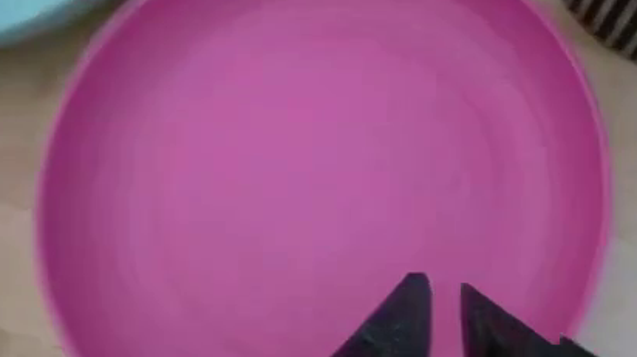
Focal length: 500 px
[request] Order the magenta plate at [327, 156] and the spot at pixel [40, 141] by distance to the camera: which is closest?
[reply] the magenta plate at [327, 156]
[request] I'm checking: the spot at pixel [543, 156] further than 30 centimetres from the camera?
[reply] no
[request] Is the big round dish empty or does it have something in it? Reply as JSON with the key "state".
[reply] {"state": "empty"}
[request] what's the real distance the magenta plate at [327, 156] to the spot at pixel [11, 133]
[reply] approx. 13.2 centimetres
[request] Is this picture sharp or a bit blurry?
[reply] The picture is rather blurry, with soft edges throughout.
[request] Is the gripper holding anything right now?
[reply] No, there is nothing visible between the dark gripper tips.
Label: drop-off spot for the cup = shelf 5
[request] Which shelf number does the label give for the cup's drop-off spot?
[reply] The label gives shelf 5 for the cup.
[request] Need depth of the spot at pixel [262, 176] from the camera.
[reply] approx. 19.2 centimetres
